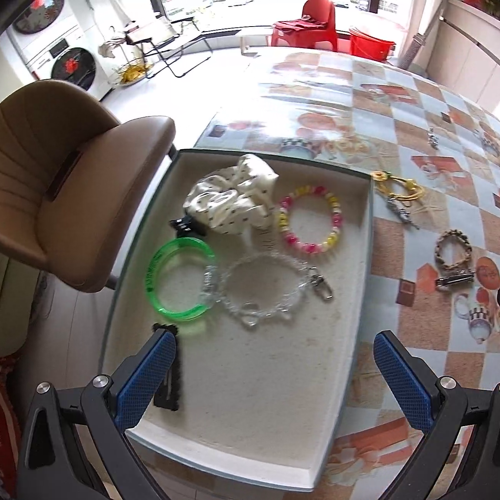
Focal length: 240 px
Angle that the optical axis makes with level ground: 68°
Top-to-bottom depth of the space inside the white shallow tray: 0.025 m
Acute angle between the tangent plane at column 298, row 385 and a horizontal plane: 2°
